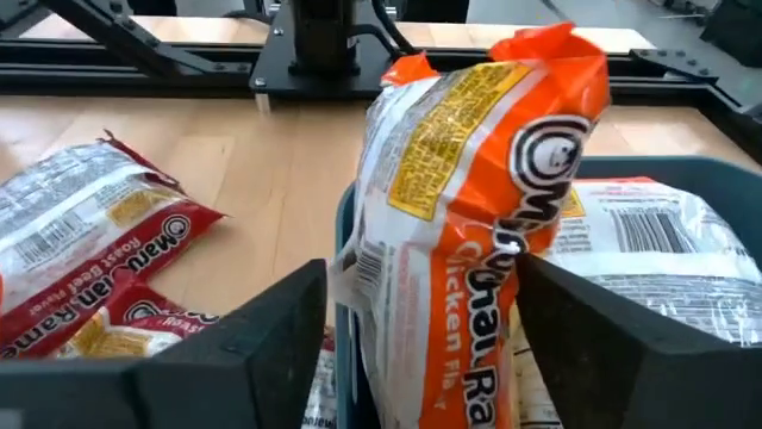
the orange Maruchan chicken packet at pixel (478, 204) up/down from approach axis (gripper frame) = 3.0 centimeters up
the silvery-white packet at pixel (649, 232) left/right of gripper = right
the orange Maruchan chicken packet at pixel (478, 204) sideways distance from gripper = 1.0 centimeters right
